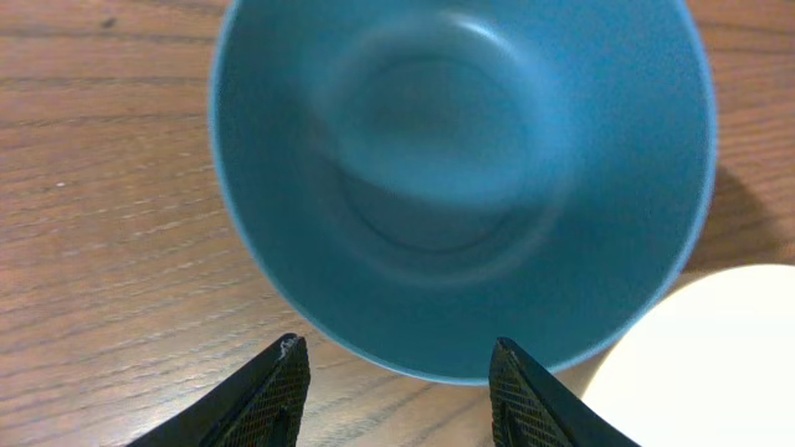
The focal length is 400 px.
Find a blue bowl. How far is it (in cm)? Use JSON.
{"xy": [465, 140], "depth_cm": 19.2}
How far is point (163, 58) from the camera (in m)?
0.172
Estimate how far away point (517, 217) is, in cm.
19.4
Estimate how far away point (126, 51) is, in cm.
17.0
